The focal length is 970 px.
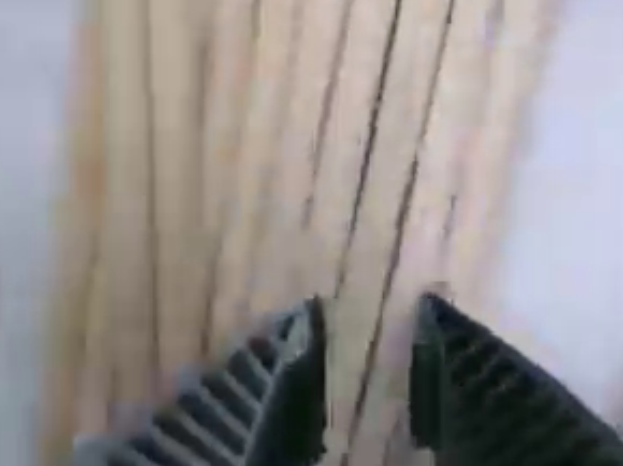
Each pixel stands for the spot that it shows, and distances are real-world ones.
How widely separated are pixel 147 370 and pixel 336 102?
1.98 inches

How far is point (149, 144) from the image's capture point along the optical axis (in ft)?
0.447

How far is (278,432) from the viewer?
0.112 m

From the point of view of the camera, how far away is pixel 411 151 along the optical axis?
12.8 centimetres

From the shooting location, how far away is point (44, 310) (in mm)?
148

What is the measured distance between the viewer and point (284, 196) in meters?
0.135

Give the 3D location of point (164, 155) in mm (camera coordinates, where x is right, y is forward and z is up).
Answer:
(-20, 136, 11)

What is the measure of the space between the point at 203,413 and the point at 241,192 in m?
0.037

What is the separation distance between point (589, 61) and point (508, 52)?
0.010 meters

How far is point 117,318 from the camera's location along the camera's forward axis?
0.478ft

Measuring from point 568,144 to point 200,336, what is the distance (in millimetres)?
60

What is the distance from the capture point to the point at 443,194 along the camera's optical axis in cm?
12.8

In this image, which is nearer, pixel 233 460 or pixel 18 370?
pixel 233 460

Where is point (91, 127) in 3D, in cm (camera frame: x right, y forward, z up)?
(-3.1, 13.7, 1.5)

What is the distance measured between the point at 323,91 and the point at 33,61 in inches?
1.60

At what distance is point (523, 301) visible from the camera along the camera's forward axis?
13.0 cm

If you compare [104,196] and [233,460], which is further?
[104,196]

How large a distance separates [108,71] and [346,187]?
36 millimetres

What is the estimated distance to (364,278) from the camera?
13.5 cm

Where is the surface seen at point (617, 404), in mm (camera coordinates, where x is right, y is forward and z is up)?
(42, 131, -23)
